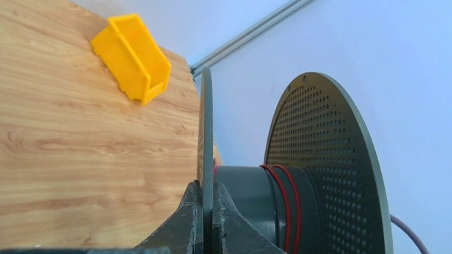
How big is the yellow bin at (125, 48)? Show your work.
Physical size ≈ 18.1 cm
Edges: (108, 23), (159, 93)
Size in the image = √((159 - 108)² + (93 - 23)²) = 87 px
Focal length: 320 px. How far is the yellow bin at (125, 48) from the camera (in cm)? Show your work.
Depth = focal length × physical size / size in the image = 320 × 18.1 / 87 = 66.6 cm
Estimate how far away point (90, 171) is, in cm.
53.4
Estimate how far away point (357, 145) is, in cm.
13.9
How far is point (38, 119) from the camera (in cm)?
49.0
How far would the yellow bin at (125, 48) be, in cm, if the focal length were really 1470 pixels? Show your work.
Depth = focal length × physical size / size in the image = 1470 × 18.1 / 87 = 305.8 cm
